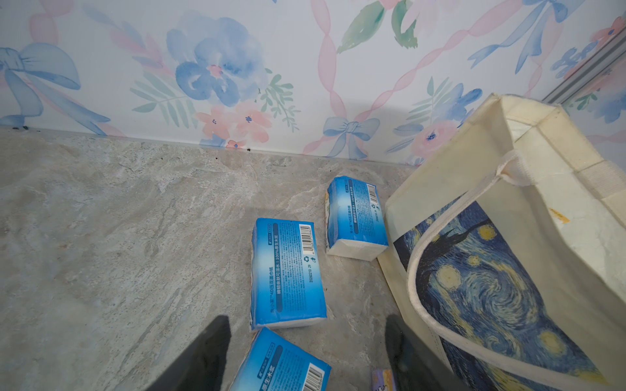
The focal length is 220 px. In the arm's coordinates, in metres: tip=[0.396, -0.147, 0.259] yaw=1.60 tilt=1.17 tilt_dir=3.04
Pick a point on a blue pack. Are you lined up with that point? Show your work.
Blue pack: pixel (281, 365)
Spot straight below the gripper: (257, 362)
Offset right in the picture ~ 0.025 m
Offset up in the picture ~ -0.003 m
Picture right, in the arm's axes = (cos(yaw), sin(yaw)) = (cos(1.60), sin(1.60)) = (-0.029, 1.000)
Picture up, in the arm's axes = (-sin(yaw), cos(yaw)) = (-1.000, -0.029)
Move = offset right * picture right + offset up * picture up = 0.025 * (-0.029, 1.000) + (-0.003) * (-1.000, -0.029) = (0.002, 0.025) m
Goal = tip + move = (0.396, -0.147) + (0.002, 0.025) = (0.398, -0.122) m
Length of the move = sqrt(0.002**2 + 0.025**2) = 0.025 m
Lined up (within 0.02 m)? 0.025 >= 0.02, so no
